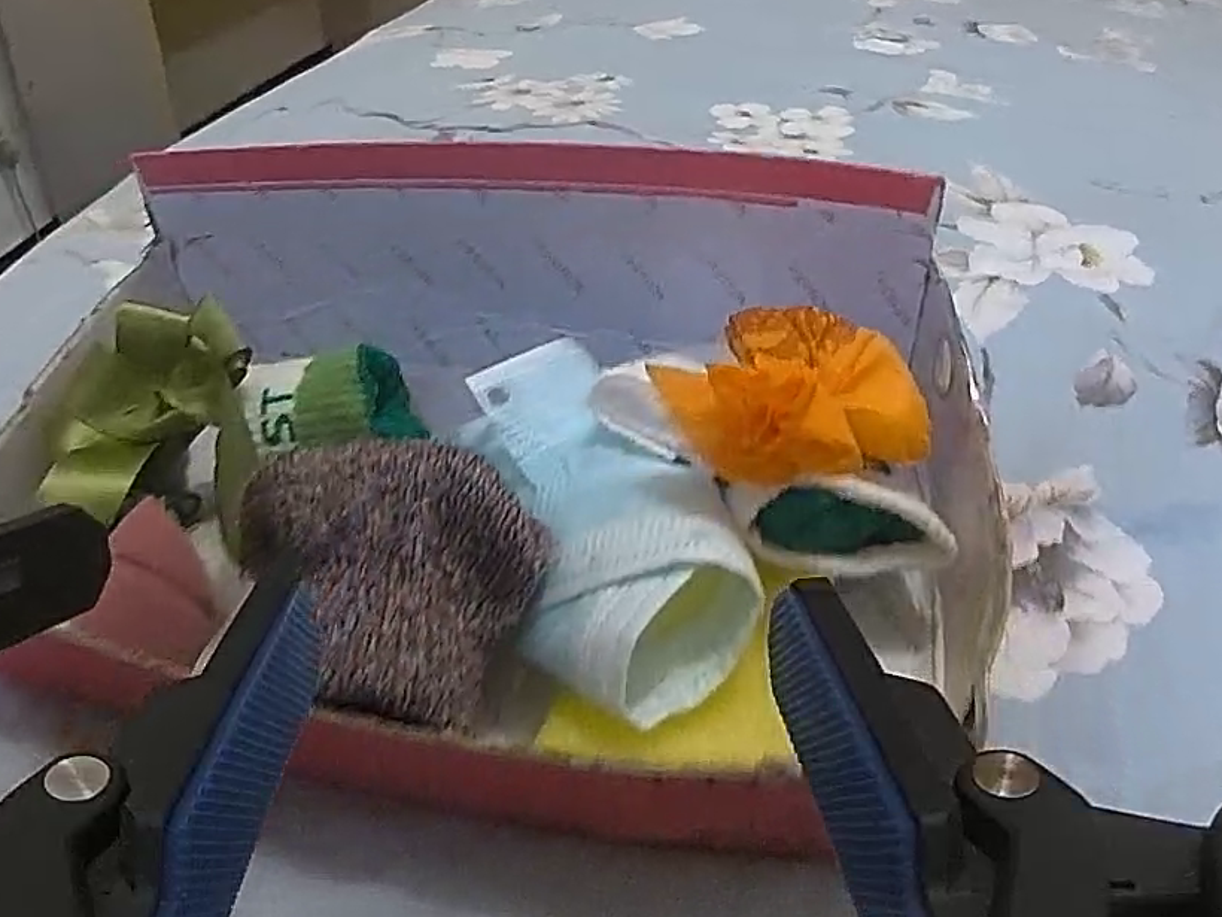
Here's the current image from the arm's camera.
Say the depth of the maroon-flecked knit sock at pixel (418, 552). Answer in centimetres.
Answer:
Estimated at 19.7 centimetres.
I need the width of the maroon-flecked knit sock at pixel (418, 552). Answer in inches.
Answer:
I'd put it at 2.7 inches.
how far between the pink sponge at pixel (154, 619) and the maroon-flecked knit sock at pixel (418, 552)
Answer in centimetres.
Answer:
Straight line: 7.6 centimetres.
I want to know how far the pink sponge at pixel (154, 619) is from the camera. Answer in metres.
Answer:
The depth is 0.210 metres.
